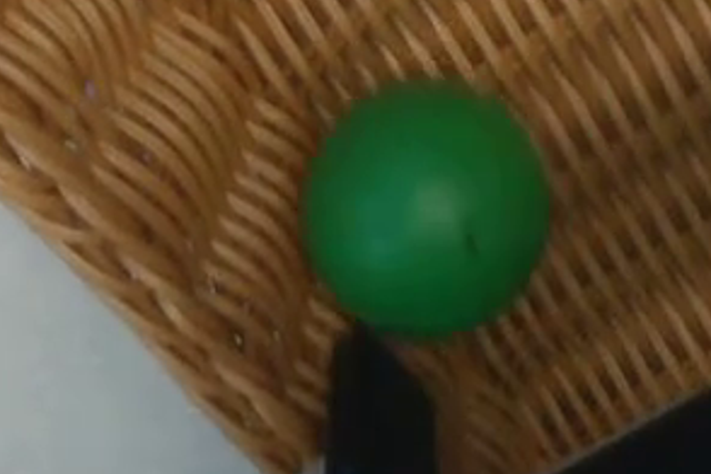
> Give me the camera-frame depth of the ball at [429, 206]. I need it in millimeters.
251
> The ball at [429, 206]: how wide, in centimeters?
4.5
